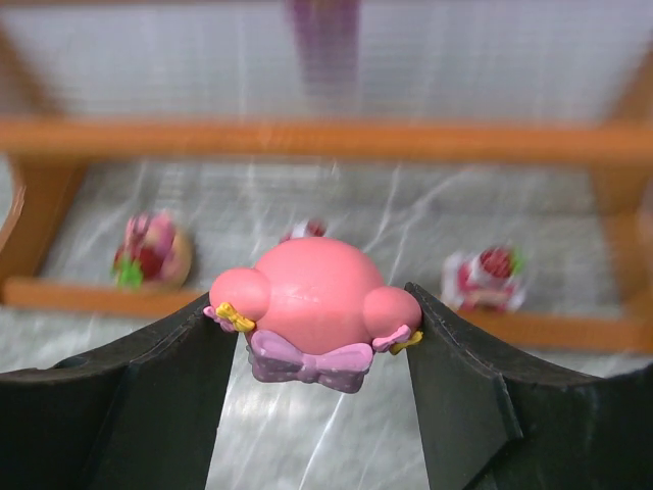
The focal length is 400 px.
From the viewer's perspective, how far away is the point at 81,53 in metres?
0.330

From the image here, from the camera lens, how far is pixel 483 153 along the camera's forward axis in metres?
0.169

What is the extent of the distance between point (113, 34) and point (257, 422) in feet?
1.029

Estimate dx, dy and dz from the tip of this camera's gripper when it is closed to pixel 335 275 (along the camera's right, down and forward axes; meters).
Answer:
(0.005, -0.010, -0.047)

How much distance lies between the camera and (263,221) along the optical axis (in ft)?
1.148

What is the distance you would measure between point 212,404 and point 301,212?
24.4 centimetres

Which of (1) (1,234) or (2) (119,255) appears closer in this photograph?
(2) (119,255)

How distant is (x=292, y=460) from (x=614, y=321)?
229 mm

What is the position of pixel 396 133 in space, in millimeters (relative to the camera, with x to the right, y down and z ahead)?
(27, -49, 177)

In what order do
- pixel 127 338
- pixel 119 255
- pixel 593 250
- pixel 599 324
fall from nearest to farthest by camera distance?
1. pixel 127 338
2. pixel 599 324
3. pixel 119 255
4. pixel 593 250

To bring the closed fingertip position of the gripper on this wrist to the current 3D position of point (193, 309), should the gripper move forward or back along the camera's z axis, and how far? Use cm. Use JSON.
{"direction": "back", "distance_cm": 3.7}

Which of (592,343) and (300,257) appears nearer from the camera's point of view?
(300,257)

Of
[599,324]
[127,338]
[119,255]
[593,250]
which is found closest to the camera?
[127,338]

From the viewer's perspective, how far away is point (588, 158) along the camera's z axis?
0.165 m

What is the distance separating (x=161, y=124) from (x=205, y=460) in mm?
150

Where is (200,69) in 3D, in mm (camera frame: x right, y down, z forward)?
(-122, -157, 362)

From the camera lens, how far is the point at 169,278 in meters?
0.303

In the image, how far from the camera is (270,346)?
0.096 meters

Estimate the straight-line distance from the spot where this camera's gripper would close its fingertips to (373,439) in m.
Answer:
0.162

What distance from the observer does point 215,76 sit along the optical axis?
370 millimetres

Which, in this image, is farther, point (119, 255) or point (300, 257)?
point (119, 255)

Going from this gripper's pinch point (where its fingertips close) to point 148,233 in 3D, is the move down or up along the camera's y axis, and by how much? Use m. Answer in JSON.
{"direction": "up", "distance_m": 0.026}

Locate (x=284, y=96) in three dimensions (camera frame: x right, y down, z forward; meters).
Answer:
(-0.049, -0.143, 0.390)

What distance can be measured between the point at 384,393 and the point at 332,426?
0.136 ft

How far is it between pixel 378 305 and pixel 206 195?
0.302 metres

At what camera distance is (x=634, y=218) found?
0.287 meters

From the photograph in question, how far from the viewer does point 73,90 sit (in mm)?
363
